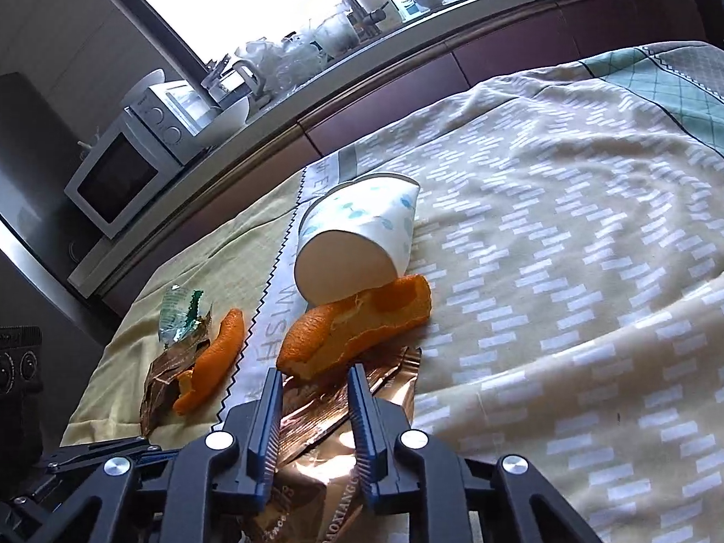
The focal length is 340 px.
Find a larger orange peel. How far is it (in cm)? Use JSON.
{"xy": [356, 324], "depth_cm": 14.6}
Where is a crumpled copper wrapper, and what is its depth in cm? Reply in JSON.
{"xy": [337, 470], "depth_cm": 9.8}
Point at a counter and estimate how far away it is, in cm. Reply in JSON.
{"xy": [419, 25], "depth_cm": 44.7}
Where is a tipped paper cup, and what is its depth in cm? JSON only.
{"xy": [360, 250], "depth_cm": 15.0}
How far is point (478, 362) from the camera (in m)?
0.12
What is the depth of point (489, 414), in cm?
9.9
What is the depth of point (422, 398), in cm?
12.2
